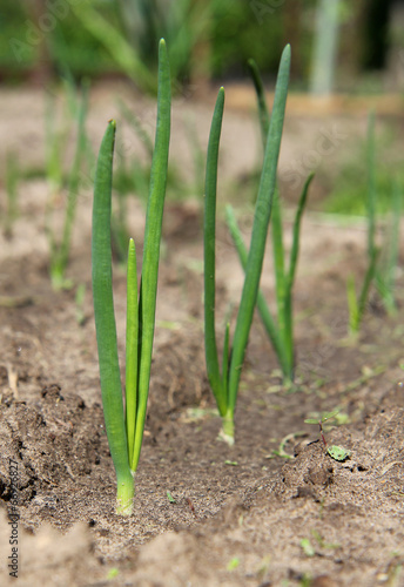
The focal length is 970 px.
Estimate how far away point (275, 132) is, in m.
0.434
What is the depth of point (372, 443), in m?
0.451
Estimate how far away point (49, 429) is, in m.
0.461
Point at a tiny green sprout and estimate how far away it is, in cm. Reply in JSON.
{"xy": [321, 422], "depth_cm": 44.1}
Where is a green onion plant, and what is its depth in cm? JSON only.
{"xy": [137, 304], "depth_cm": 41.5}
